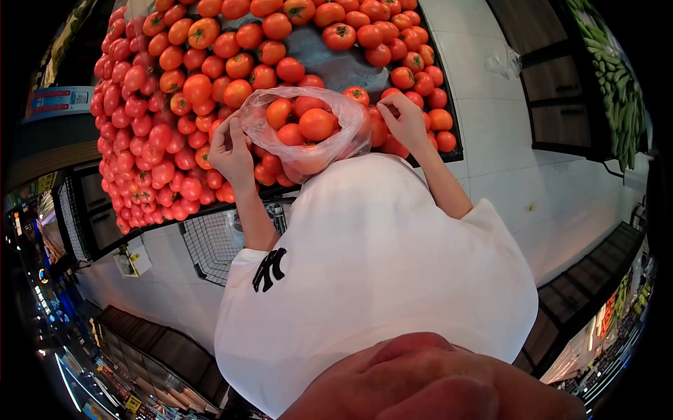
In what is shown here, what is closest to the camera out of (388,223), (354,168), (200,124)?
(388,223)

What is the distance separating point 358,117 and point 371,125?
87mm

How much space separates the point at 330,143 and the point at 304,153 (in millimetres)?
47

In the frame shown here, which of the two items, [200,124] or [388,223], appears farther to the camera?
[200,124]

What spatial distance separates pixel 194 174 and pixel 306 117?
1.325 ft

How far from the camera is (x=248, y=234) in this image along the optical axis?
38.4 centimetres

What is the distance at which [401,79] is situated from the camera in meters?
0.428

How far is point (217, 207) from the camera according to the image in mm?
647

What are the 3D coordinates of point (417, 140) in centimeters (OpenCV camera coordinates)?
(15.9, -12.9, 37.4)

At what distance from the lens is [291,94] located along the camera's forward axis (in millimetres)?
383

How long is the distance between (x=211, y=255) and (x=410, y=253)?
1298 mm

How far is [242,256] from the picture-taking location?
0.401m

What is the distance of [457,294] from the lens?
6.83 inches

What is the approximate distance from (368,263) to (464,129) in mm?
1621

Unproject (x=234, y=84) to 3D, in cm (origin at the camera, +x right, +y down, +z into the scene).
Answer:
(-21.0, -26.0, 36.4)

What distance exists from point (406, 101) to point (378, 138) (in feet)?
0.376

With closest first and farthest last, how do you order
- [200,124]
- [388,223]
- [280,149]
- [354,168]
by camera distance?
[388,223]
[280,149]
[354,168]
[200,124]

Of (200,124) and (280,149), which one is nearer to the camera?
(280,149)

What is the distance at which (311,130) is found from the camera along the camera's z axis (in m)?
0.387

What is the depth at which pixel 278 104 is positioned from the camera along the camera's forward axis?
40.7 cm

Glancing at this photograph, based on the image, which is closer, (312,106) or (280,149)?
(280,149)

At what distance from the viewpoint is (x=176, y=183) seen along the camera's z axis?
536mm

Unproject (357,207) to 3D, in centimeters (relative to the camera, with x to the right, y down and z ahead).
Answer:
(3.3, -0.1, 30.1)
